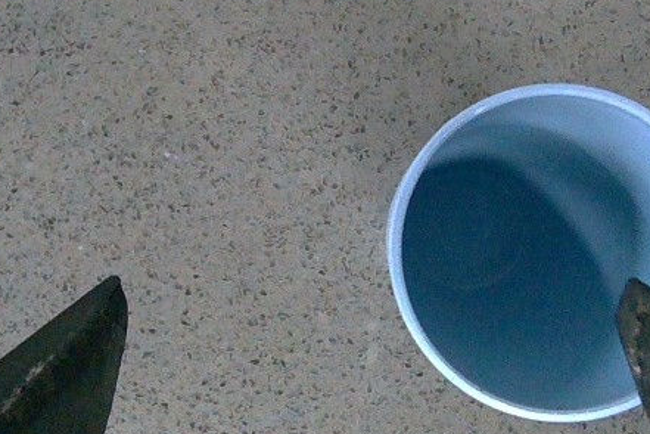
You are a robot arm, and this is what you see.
What distance is the blue cup at [513, 273] from the robot's fingertips? Answer in millimeters. Digits only.
=> 153
